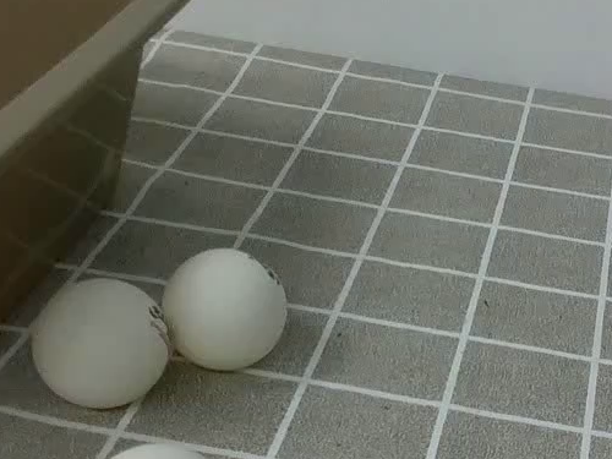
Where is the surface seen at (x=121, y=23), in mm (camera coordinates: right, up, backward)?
(-59, 67, -385)

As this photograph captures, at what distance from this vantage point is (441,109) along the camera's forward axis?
1.827 feet

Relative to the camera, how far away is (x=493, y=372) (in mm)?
380

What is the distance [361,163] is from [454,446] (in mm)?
188

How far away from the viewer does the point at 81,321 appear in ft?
1.140

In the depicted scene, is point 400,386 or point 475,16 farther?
point 475,16

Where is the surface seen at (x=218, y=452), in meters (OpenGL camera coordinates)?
(-0.027, -0.069, -0.347)

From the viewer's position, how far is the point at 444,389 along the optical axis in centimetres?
37.2

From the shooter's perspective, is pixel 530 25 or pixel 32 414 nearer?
pixel 32 414

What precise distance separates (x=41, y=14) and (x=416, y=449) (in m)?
0.227

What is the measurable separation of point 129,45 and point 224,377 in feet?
0.366

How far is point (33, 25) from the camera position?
0.454 meters

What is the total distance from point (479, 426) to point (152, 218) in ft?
0.567

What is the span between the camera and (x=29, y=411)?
1.190ft

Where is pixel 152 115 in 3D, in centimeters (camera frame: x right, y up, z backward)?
(-7.0, 5.2, -53.9)

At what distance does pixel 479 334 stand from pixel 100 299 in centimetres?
13.4

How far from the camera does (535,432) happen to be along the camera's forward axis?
1.161 ft

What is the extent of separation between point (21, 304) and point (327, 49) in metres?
0.256

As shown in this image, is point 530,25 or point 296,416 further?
point 530,25

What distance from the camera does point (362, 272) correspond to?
1.419 ft

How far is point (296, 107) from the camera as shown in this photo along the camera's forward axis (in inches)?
21.73
